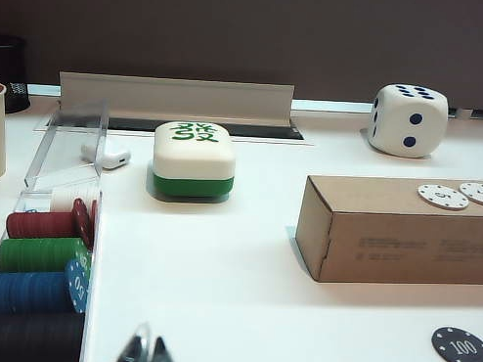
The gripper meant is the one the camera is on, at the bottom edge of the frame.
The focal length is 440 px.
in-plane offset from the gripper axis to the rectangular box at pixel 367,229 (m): right 0.146 / down 0.125
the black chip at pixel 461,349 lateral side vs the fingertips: right
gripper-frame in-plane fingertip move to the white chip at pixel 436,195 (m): right 0.211 / down 0.113
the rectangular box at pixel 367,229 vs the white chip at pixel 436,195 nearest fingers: rectangular box
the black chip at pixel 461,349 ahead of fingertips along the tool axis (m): 0.152
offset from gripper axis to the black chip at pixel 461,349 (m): right 0.199 / down 0.178
